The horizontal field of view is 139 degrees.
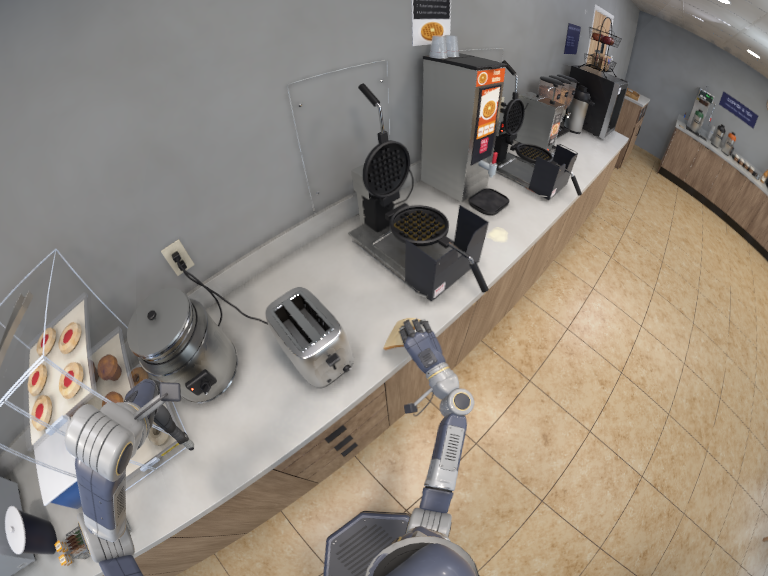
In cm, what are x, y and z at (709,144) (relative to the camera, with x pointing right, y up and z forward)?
(476.2, 209.9, 247.7)

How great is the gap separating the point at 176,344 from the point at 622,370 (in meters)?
2.432

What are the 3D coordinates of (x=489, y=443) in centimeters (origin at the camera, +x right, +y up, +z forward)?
(57.9, -85.4, 152.4)

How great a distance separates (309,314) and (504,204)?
0.983m

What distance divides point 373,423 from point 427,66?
144.9 centimetres

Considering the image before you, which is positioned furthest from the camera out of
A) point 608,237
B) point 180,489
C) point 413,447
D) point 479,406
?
point 608,237

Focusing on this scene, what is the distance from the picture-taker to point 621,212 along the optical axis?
2.762 metres

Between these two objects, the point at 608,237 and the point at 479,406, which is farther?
the point at 608,237

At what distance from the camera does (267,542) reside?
120.3cm

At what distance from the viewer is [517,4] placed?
1097mm

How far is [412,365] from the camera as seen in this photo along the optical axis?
1082 millimetres

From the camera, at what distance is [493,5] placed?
102.4 centimetres

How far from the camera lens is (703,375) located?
1534 millimetres

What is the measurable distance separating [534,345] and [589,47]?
9.320 ft

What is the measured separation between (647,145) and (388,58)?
5522 millimetres

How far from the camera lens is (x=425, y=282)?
97.3 centimetres

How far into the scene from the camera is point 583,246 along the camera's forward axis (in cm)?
243.5

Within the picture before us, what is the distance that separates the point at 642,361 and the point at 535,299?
983mm

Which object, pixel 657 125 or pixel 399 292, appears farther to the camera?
pixel 657 125

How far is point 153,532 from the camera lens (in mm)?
540

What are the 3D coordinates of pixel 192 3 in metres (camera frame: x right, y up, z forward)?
(-0.468, 0.695, 0.441)

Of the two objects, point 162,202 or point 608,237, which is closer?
point 162,202

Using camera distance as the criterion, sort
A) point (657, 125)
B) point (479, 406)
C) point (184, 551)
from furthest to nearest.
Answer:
point (657, 125) > point (479, 406) > point (184, 551)
